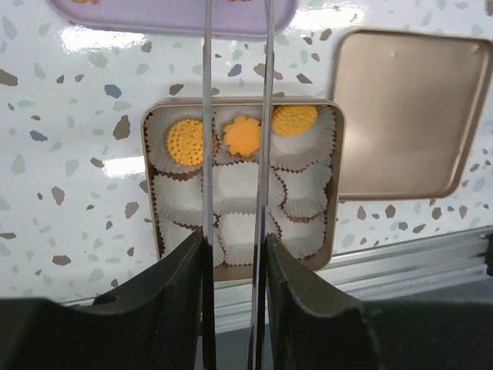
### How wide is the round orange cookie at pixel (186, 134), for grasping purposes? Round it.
Approx. 4 centimeters

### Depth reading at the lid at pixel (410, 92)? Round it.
Approx. 34 centimeters

